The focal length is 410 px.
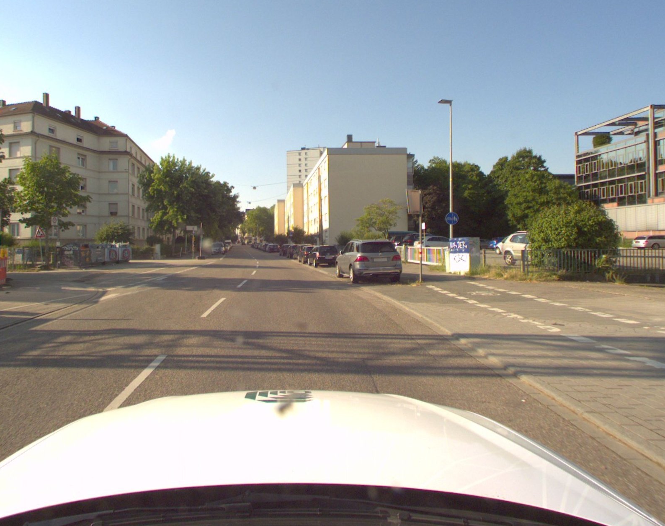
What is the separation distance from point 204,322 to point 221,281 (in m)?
8.88

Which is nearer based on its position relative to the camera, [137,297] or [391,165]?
[137,297]

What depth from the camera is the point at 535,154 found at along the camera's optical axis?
67.9 metres

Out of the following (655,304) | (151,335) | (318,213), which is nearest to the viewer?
(151,335)

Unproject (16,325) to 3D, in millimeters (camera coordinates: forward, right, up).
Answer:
(7296, -6270, -1241)

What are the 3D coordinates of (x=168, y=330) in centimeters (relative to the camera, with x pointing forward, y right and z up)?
(704, -300, -119)

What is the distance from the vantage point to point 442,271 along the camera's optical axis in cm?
2120

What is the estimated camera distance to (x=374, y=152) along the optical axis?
63.6m

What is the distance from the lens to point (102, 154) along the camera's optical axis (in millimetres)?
49738

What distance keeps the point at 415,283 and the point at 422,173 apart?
5788 centimetres

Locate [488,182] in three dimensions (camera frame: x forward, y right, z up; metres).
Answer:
(70.88, 24.91, 13.23)

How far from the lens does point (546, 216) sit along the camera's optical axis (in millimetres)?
17446

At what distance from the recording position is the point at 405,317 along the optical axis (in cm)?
893

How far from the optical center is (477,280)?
53.8 ft

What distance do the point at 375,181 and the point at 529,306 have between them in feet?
181

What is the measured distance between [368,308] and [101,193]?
52.4 metres

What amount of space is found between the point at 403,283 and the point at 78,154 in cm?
4807

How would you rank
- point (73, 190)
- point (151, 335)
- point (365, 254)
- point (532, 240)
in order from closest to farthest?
1. point (151, 335)
2. point (365, 254)
3. point (532, 240)
4. point (73, 190)

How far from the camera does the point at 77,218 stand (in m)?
46.5

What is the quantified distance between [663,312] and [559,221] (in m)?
7.75

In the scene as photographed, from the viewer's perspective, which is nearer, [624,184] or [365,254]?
[365,254]

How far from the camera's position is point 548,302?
11164 mm
